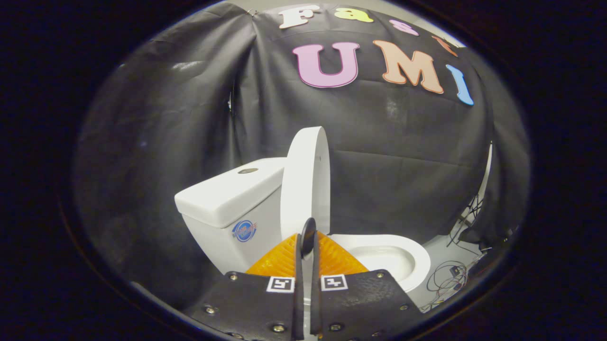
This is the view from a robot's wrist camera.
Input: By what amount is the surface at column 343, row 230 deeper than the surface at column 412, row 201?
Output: Around 132 millimeters.
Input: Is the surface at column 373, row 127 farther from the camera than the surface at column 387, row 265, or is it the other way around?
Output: The surface at column 373, row 127.
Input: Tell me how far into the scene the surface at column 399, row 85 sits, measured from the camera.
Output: Around 479 millimeters.
